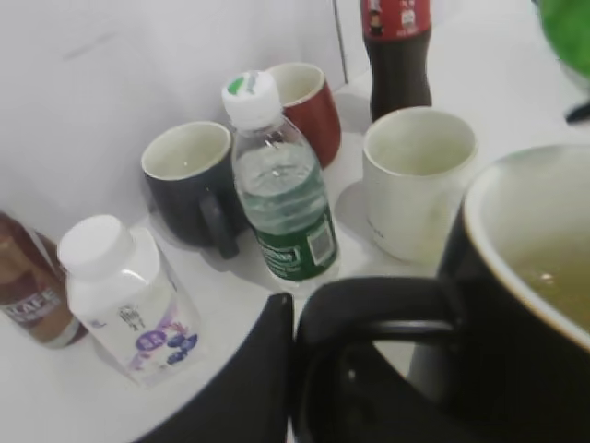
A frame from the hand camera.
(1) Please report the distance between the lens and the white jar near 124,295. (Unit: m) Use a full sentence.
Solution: The estimated depth of the white jar near 124,295 from the camera is 0.270 meters.
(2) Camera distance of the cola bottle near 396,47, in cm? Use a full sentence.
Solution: The estimated depth of the cola bottle near 396,47 from the camera is 39.5 centimeters.
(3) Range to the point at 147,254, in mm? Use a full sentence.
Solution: In camera coordinates, the point at 147,254 has a depth of 284 millimeters.
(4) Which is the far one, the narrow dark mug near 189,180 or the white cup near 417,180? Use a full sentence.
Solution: From the camera's viewpoint, the farther of the narrow dark mug near 189,180 and the white cup near 417,180 is the narrow dark mug.
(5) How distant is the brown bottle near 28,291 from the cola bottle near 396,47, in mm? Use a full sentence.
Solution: The estimated distance from the brown bottle near 28,291 to the cola bottle near 396,47 is 347 millimeters.
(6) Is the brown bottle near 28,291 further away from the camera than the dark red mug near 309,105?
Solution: No.
